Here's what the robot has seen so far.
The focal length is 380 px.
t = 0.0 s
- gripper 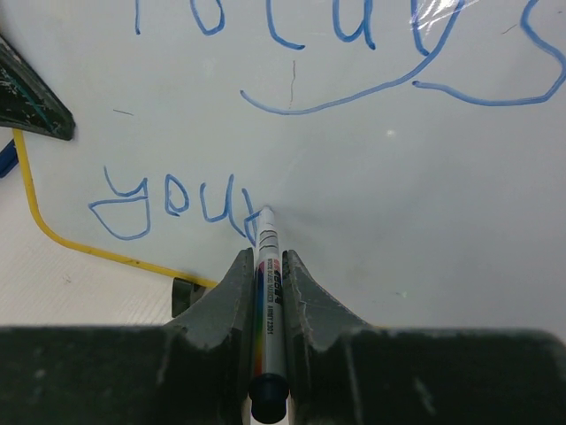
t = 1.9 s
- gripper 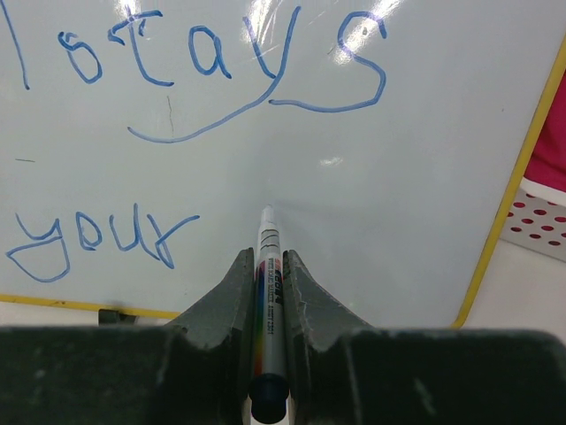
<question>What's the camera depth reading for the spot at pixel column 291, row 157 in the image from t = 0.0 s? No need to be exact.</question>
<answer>~8 inches.</answer>
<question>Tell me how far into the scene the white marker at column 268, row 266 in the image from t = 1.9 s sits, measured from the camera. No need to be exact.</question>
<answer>~5 inches.</answer>
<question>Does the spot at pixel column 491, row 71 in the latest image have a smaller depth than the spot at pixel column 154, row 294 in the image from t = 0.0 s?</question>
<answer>Yes.</answer>
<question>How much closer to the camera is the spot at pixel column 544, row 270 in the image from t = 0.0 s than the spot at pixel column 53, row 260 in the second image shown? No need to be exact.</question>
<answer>2 inches.</answer>
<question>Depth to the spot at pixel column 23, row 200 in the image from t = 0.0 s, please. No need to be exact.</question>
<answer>~12 inches.</answer>
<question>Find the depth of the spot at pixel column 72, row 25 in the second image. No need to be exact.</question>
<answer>~8 inches.</answer>
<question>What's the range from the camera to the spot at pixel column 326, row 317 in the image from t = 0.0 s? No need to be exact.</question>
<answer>~3 inches.</answer>
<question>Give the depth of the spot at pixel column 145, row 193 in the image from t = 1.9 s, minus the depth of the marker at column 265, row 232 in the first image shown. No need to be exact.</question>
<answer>2 inches.</answer>
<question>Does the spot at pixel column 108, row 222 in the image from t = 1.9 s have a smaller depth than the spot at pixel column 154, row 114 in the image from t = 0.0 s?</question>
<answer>No.</answer>
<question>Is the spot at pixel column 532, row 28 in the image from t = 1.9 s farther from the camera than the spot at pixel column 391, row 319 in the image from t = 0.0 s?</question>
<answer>No.</answer>
